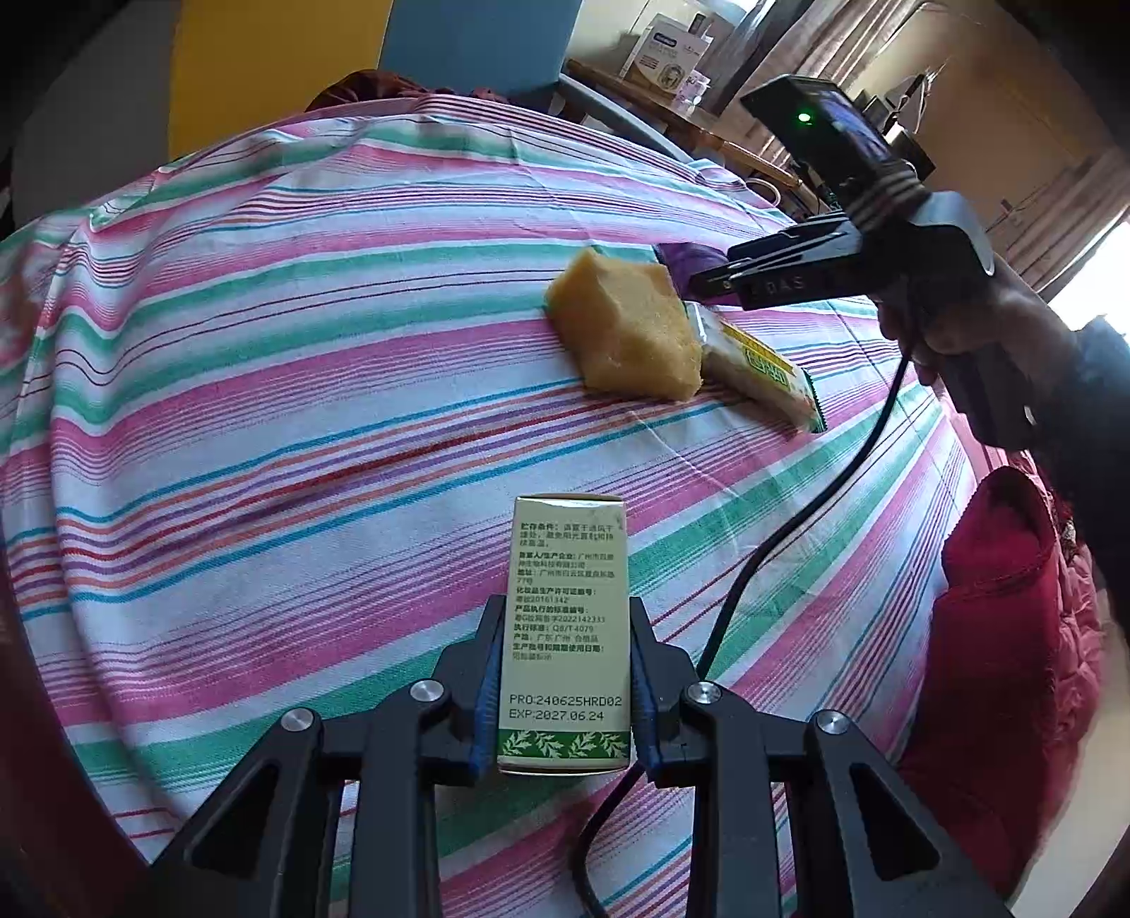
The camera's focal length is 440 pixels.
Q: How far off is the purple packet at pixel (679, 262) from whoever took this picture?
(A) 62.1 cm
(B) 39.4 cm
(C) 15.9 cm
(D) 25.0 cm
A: D
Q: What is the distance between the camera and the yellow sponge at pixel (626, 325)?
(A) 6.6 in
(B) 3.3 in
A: A
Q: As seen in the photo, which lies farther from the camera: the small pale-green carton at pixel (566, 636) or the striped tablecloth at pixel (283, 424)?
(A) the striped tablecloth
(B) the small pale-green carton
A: A
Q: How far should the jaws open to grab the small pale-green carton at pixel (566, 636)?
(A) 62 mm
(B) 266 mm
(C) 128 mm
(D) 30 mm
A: D
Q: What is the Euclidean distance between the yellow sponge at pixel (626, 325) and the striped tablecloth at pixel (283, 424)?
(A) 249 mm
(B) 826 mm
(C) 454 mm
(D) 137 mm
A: D
